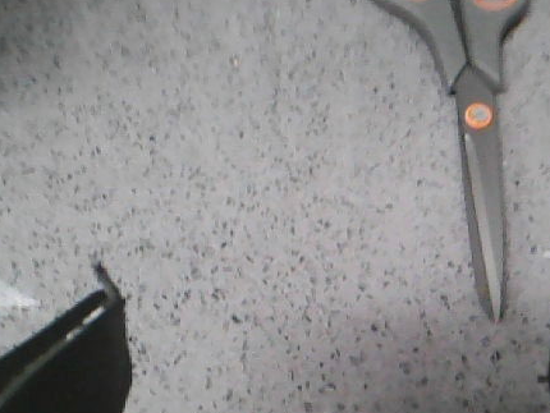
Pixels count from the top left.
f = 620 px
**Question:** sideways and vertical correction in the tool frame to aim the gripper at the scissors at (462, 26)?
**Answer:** 5.1 centimetres to the right; 3.1 centimetres up

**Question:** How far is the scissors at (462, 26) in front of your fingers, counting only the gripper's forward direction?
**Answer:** 17.8 centimetres

